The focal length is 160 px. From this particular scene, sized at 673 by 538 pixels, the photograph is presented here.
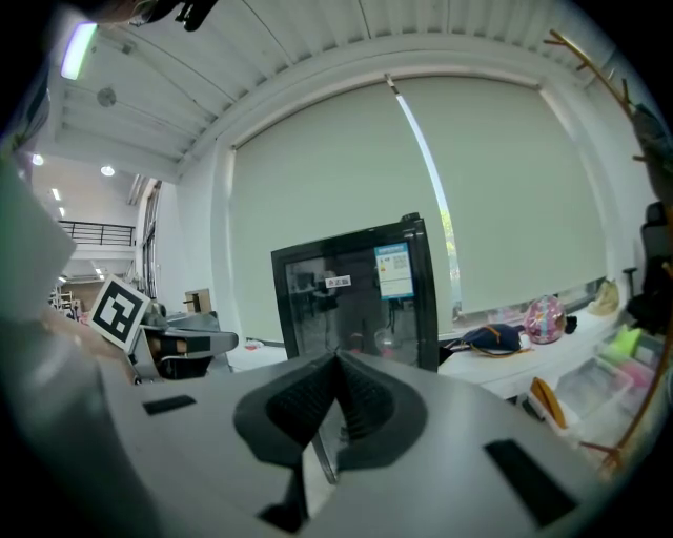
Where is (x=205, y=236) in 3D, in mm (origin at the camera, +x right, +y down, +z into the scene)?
(-1230, -324, 1201)

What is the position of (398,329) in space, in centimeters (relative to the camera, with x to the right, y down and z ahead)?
(12.7, 12.3, 31.6)

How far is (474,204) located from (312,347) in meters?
1.131

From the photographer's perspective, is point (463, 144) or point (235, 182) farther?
point (235, 182)

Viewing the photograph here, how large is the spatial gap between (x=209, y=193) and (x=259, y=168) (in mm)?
550

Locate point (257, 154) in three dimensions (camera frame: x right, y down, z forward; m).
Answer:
(-0.797, -1.146, 1.247)

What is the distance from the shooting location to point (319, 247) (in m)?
0.364

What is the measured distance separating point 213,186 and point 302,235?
1116 millimetres

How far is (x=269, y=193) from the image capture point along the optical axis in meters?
1.187

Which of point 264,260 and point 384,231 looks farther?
point 264,260

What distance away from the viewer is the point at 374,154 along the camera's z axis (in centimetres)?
91.8

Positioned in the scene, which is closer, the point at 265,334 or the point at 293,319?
the point at 293,319

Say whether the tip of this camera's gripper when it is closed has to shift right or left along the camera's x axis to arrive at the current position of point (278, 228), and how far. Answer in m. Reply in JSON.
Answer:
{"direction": "left", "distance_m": 0.460}

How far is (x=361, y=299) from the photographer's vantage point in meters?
0.340

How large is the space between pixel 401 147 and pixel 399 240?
0.988 m

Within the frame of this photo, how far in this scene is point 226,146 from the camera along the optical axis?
1.292 metres

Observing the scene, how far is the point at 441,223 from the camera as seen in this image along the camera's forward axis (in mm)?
819

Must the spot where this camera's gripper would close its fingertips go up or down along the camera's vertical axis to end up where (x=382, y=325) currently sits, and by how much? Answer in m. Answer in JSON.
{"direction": "down", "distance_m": 0.063}

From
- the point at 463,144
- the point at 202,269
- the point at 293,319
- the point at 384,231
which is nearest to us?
the point at 384,231

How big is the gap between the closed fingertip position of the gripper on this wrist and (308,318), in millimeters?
292

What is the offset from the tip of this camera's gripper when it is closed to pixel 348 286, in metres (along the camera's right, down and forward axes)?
(0.029, -0.021, 0.242)

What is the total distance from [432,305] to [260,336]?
1.412m

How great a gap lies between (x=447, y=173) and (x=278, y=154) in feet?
4.378

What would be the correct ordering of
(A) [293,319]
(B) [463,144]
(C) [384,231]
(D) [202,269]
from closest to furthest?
(C) [384,231] → (A) [293,319] → (B) [463,144] → (D) [202,269]

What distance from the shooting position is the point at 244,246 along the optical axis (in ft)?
4.223

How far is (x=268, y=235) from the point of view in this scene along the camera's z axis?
119.4 centimetres

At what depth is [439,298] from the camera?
2.761 ft
